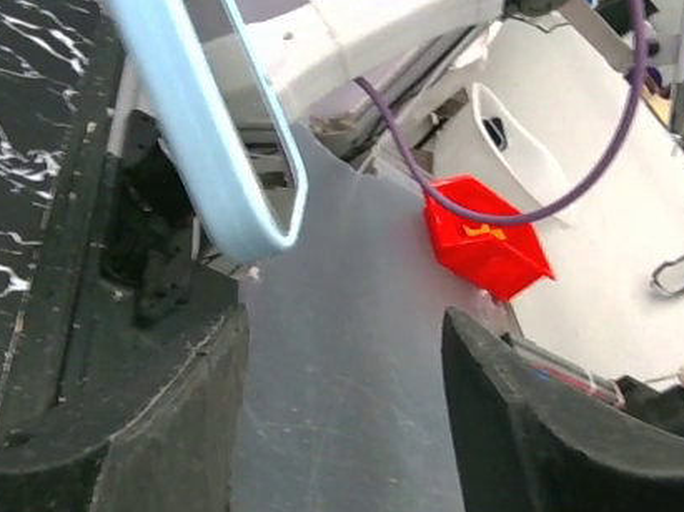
**Question:** Please verify whether the lens is less than 0.27 metres from point (202, 133). Reply YES or NO.
**Answer:** YES

**Question:** How far away does point (601, 100) sit from the point where this was shot? Give it in meters.
**Answer:** 2.709 metres

**Question:** Along the viewing direction, how far away is point (217, 416)? Give it in meters.
**Answer:** 0.115 metres

**Question:** which one closer to camera, point (180, 236) or point (570, 67)?
**Answer:** Point (180, 236)

**Question:** Guess how far point (163, 82) is from the lens. Give it in meters.
**Answer:** 0.109 metres

**Question:** How far does the camera sit from point (225, 441)? Give it in meters.
**Answer:** 0.123 metres

